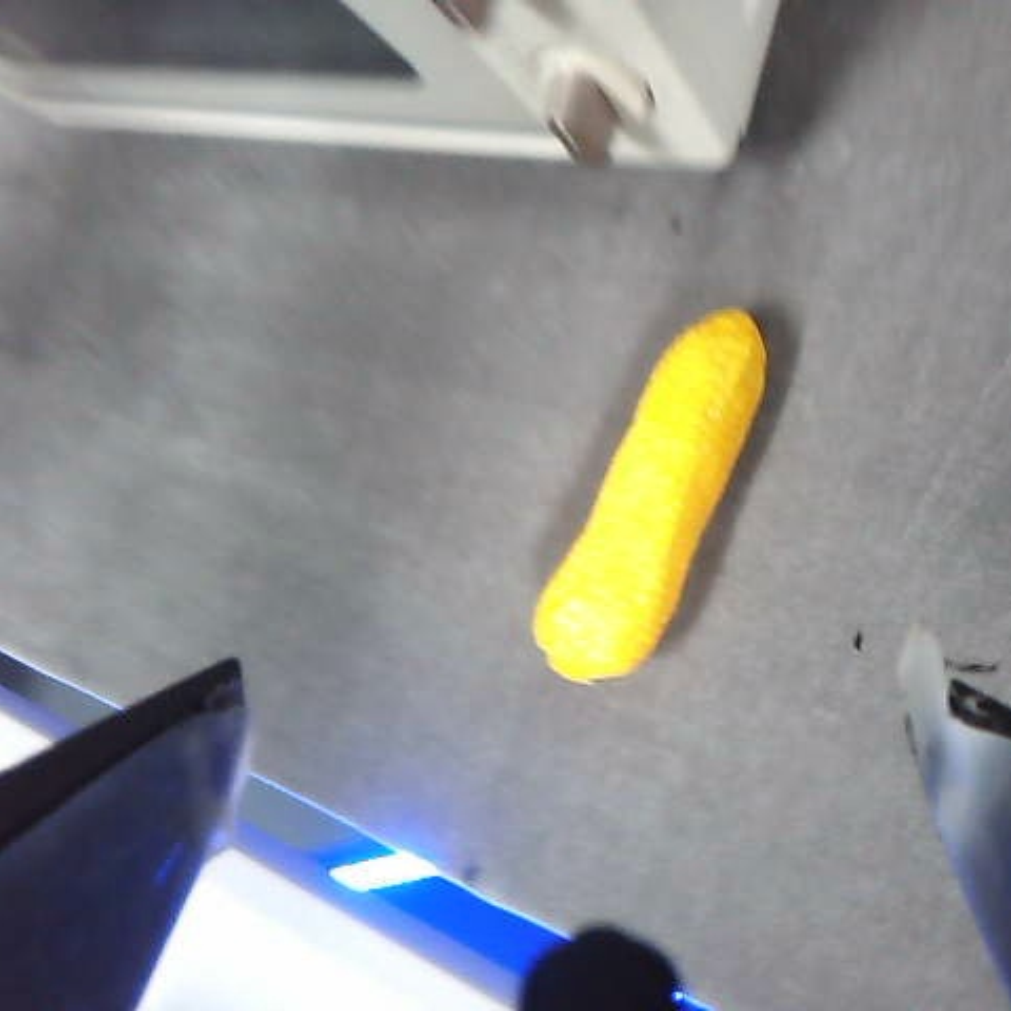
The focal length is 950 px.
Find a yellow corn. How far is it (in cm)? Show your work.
Location: (605, 609)
Opposite edges: (571, 676), (751, 316)
Span in pixels = √((751 - 571)² + (676 - 316)²) = 402 px
Actual span ≈ 13.4 cm
Distance = focal length × actual span / span in pixels = 950 × 13.4 / 402 = 31.7 cm
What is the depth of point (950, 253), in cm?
31.2
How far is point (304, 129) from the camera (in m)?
0.404
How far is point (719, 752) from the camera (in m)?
0.322
